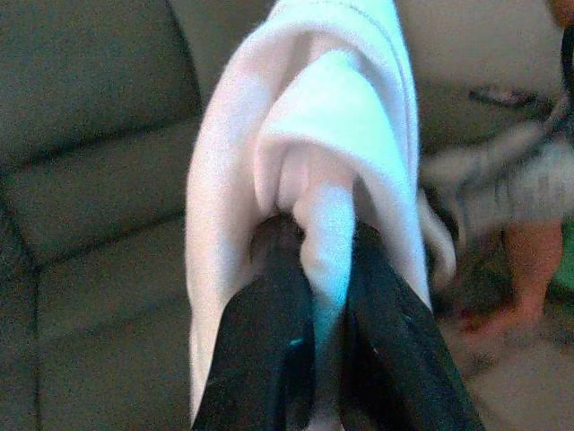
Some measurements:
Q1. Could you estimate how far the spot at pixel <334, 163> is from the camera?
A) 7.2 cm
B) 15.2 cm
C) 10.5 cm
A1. A) 7.2 cm

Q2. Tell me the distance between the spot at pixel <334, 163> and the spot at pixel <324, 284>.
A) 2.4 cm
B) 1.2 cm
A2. A) 2.4 cm

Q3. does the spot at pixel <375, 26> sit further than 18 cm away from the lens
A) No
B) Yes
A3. A) No

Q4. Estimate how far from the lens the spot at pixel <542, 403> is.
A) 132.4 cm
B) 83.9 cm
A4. B) 83.9 cm

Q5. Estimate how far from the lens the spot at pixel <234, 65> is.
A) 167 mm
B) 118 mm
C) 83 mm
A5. C) 83 mm

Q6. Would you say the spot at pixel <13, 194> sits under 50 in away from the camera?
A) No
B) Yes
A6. B) Yes

